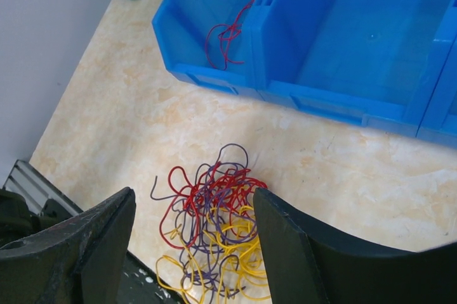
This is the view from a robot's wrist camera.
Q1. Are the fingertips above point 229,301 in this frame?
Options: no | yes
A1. yes

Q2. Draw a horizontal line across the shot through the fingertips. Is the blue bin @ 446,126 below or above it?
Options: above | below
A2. above

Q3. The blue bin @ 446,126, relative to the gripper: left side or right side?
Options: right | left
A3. right

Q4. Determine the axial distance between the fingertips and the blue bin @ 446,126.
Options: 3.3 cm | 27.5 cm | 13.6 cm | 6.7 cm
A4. 6.7 cm

